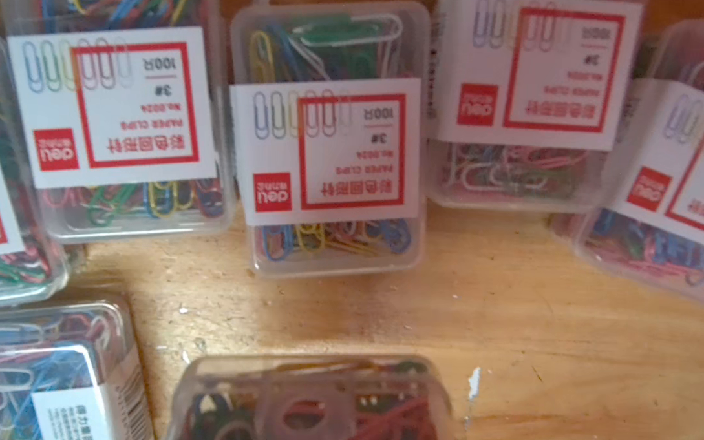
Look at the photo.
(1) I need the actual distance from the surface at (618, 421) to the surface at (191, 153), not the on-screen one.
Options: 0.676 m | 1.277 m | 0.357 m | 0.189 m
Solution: 0.189 m
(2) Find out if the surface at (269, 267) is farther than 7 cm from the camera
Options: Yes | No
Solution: Yes
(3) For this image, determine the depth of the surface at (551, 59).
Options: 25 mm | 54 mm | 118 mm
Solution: 118 mm
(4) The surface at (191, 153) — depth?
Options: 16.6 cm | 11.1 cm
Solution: 11.1 cm
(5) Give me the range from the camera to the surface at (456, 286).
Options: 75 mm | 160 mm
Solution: 160 mm
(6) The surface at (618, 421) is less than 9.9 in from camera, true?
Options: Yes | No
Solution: Yes
